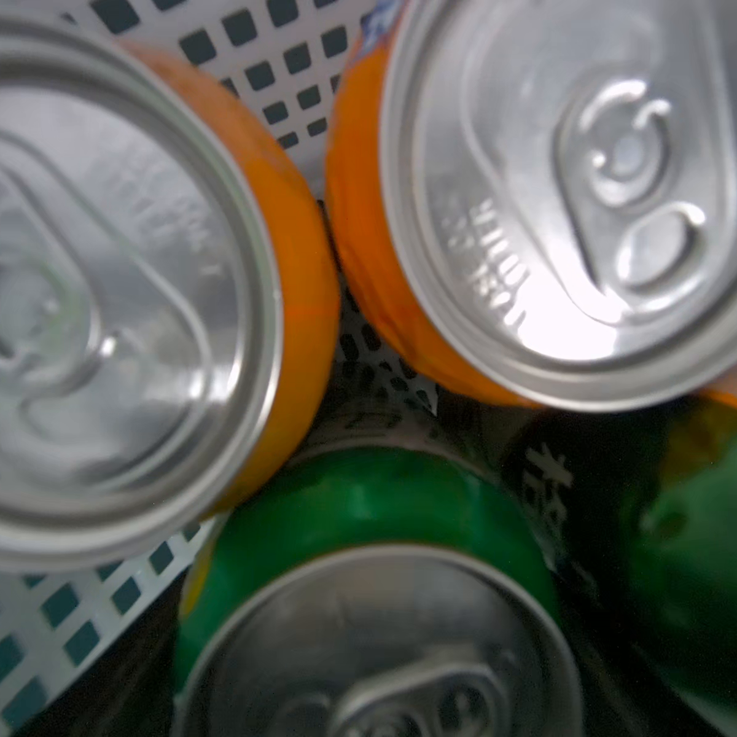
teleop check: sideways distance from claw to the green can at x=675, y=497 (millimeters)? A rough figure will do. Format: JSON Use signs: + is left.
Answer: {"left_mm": -43}
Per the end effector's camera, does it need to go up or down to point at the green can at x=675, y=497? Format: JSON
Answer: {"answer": "up"}
